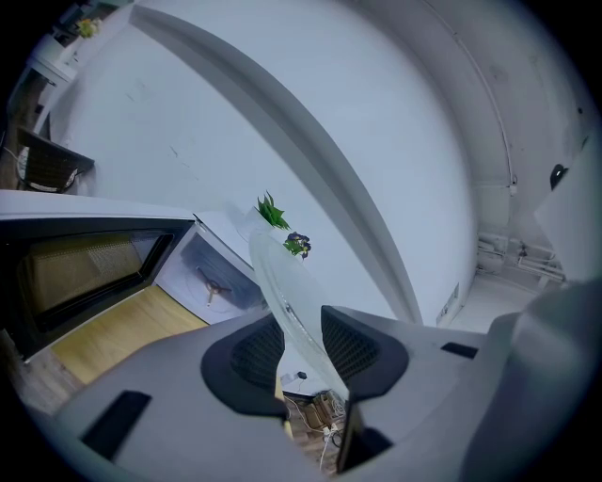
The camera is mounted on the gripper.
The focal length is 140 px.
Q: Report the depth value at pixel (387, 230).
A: about 25.3 inches
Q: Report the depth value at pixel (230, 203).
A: about 22.9 inches
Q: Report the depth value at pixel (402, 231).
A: about 26.1 inches
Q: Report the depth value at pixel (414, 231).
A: about 27.4 inches
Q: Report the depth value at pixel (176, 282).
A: about 12.7 inches
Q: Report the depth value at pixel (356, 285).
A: about 33.9 inches
